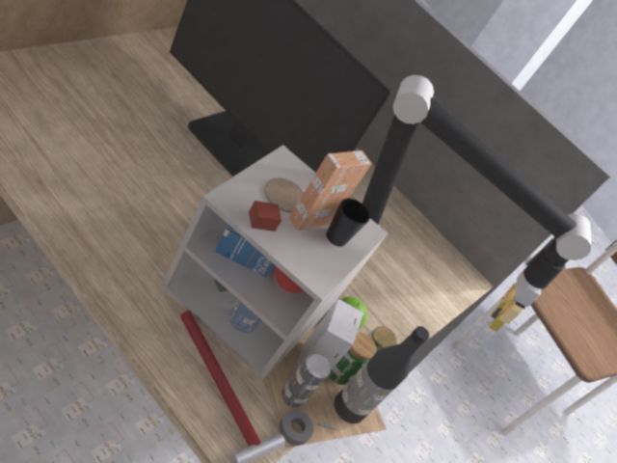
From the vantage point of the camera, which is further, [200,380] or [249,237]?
[200,380]

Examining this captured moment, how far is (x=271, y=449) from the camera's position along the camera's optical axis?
1.324 meters

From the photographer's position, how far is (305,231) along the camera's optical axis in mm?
1346

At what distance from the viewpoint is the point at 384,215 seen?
196.9 centimetres

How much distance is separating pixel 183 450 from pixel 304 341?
0.736 meters

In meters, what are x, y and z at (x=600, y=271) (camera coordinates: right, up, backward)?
(1.531, -0.210, -3.649)

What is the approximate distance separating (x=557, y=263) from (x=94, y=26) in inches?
53.02

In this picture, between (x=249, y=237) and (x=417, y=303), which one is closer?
(x=249, y=237)

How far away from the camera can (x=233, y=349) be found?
4.749 ft

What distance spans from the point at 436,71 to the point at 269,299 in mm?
857

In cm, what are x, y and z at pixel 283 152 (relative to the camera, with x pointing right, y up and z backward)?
(-5.2, 16.7, -147.5)

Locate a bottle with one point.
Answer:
[378,378]

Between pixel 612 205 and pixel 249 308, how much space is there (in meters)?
3.108

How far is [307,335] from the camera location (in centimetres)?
156.9

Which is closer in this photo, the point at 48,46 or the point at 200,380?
the point at 200,380

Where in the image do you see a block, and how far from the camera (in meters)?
(264, 216), 1.273 meters

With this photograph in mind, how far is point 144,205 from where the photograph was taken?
161.3 centimetres

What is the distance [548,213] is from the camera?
1.440m

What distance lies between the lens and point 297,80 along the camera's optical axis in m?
1.661
